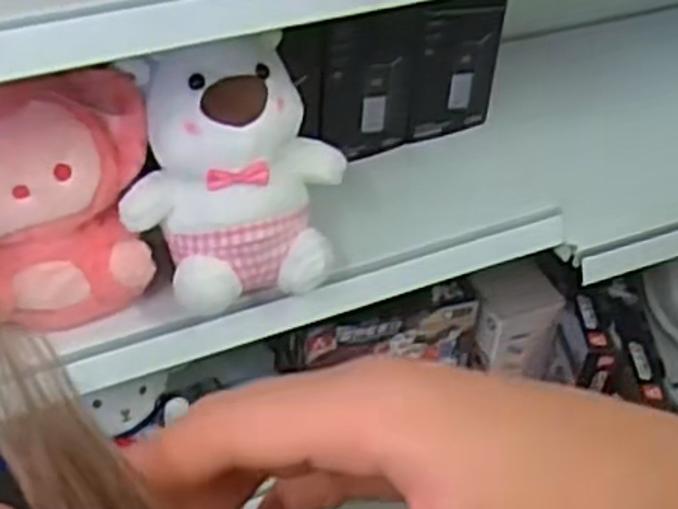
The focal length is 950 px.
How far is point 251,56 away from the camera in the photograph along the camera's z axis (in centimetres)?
74.4

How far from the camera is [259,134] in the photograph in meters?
0.757

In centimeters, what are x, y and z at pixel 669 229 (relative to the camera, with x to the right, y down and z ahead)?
(39.3, -3.0, 113.9)

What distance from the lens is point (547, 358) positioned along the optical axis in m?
1.261

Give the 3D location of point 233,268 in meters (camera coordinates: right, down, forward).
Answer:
(-0.089, 0.012, 0.803)

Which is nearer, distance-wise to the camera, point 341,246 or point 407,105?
point 341,246

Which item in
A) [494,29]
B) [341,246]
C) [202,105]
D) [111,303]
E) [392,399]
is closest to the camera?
[392,399]

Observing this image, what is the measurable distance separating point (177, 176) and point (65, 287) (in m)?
0.129

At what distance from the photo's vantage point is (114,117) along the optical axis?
2.512ft

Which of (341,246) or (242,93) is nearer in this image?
(242,93)

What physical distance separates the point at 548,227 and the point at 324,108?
0.270 meters

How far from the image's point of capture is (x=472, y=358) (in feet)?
3.989

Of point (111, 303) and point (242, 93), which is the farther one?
point (111, 303)

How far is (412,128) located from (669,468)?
85.5 cm

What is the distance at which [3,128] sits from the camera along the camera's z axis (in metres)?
0.732

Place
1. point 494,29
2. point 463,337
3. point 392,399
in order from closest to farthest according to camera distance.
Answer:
1. point 392,399
2. point 494,29
3. point 463,337

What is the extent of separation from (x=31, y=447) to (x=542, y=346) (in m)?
1.094

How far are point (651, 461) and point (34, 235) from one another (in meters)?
0.630

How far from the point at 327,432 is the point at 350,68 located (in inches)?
30.02

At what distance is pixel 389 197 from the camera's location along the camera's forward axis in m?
1.006

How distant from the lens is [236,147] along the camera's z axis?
75.4 cm

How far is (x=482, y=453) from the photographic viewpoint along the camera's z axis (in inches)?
8.95

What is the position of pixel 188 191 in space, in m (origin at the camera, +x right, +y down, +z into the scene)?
(-0.123, -0.051, 0.775)
